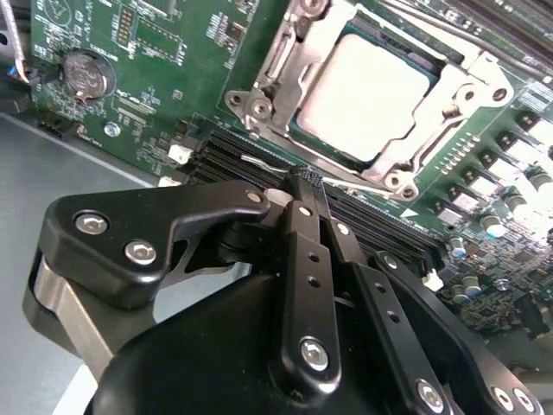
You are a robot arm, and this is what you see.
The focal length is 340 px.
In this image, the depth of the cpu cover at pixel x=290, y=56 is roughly 13.4 centimetres.
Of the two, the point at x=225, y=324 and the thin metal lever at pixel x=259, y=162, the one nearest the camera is the point at x=225, y=324.
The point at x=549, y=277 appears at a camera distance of 18.5 centimetres.
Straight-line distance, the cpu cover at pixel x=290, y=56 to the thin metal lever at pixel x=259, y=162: 5.3 centimetres.
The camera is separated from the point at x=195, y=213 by 9.5 centimetres.
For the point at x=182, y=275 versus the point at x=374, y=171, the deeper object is the point at x=374, y=171.
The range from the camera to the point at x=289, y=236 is 10.2 centimetres.
